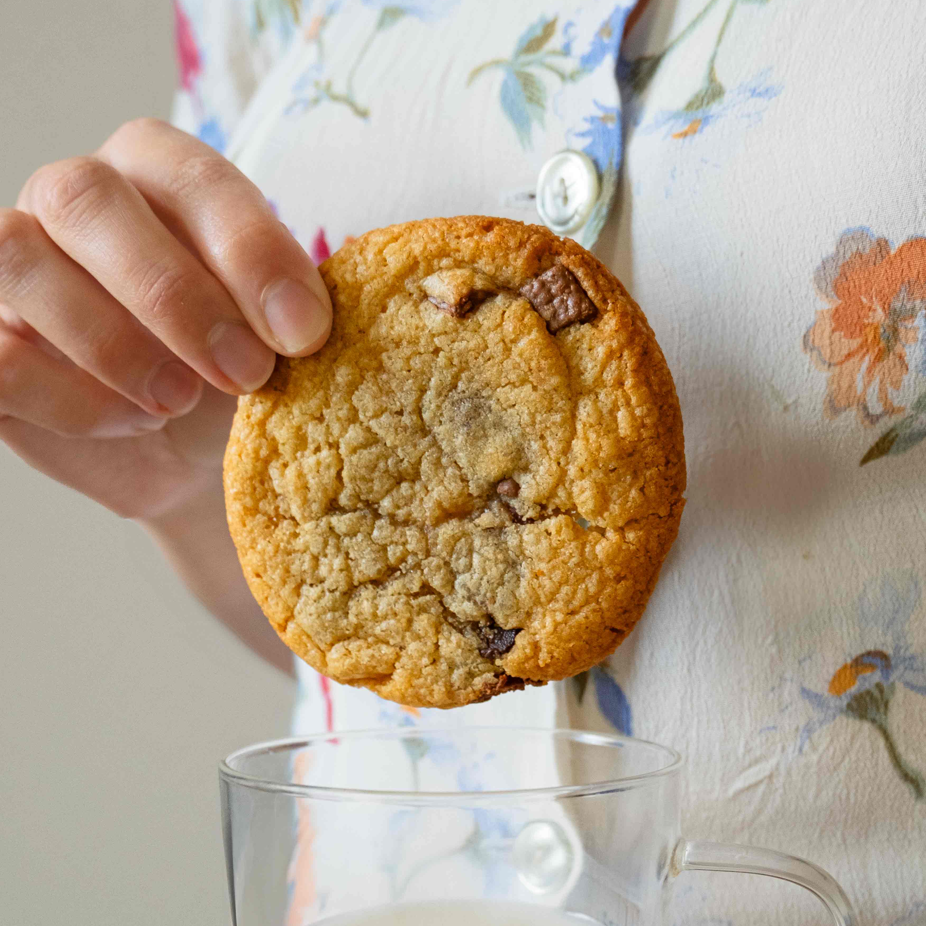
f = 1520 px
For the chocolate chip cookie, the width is 94 mm.
